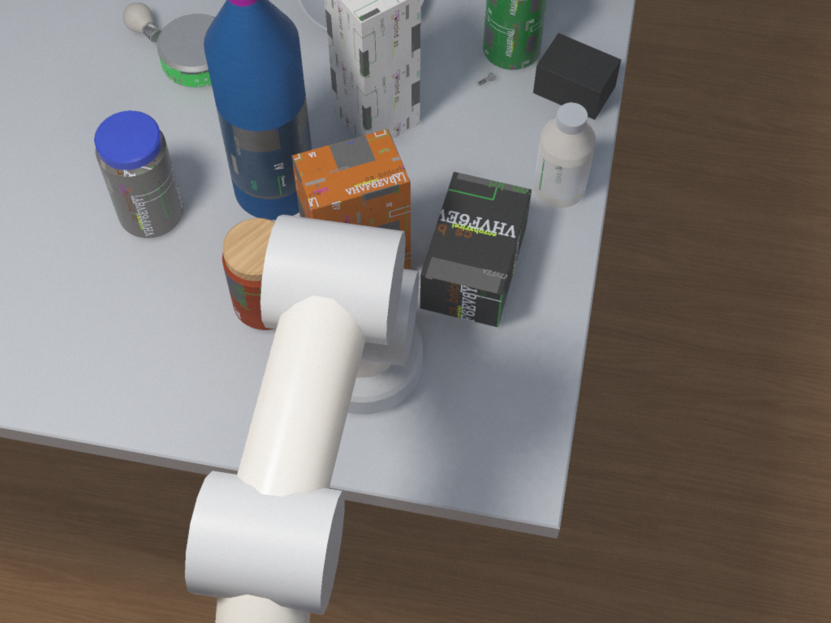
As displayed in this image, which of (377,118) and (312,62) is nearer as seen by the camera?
(377,118)

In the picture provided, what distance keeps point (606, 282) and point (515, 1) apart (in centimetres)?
93.7

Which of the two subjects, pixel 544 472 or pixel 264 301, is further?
pixel 544 472

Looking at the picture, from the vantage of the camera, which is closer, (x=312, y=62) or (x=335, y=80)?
(x=335, y=80)

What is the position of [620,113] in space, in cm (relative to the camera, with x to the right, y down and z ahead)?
(38.3, -37.1, 241.3)

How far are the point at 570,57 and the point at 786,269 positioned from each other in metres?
0.979

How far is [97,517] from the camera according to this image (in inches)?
79.63

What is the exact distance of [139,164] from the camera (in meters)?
1.247

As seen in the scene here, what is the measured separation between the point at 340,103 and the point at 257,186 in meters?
0.156

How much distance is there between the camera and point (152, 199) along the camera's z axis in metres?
1.296

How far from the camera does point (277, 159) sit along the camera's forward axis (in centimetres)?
127.9

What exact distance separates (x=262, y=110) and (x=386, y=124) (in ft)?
0.708

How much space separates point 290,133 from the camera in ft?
4.120

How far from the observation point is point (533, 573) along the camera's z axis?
198.0cm

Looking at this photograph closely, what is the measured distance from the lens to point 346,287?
95.3cm

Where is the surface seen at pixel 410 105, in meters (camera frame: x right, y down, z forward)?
(-0.006, -0.222, 1.392)

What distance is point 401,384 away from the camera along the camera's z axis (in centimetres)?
123.8
